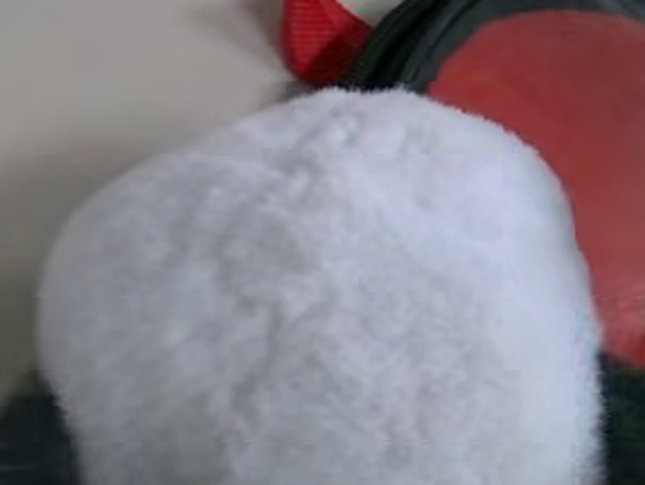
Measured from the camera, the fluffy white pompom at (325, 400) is 6.8 cm away.
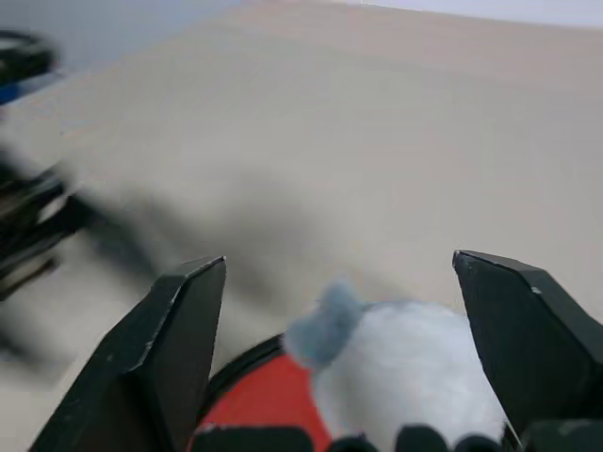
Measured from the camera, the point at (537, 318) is 6.9 cm away.
